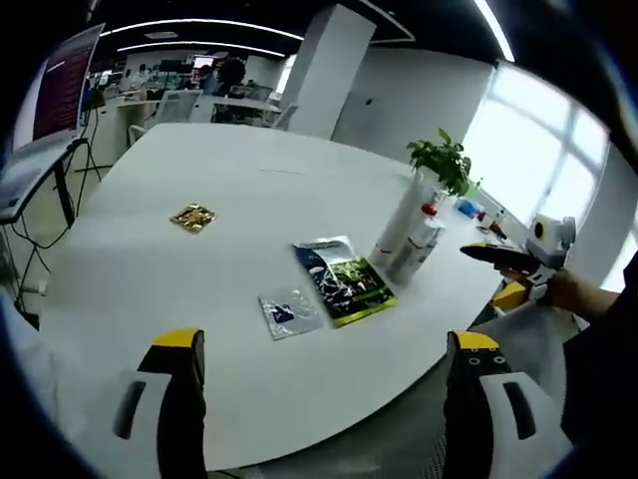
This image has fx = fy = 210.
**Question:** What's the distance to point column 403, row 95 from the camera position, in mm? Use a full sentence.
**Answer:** From the lens, point column 403, row 95 is about 2423 mm away.

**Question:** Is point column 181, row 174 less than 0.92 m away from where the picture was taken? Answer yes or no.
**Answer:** Yes

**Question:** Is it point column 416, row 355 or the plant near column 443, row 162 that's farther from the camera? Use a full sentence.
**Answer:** Comparing how far point column 416, row 355 and the plant near column 443, row 162 are from the camera, the farther is the plant near column 443, row 162.

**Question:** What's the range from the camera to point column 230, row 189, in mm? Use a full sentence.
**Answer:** Seen from the camera, point column 230, row 189 lies at a depth of 414 mm.

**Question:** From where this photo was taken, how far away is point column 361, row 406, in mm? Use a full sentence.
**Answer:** Along the camera's viewing axis, point column 361, row 406 is 170 mm out.

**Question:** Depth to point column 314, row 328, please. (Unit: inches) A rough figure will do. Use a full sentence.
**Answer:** In camera coordinates, point column 314, row 328 has a depth of 9 in.

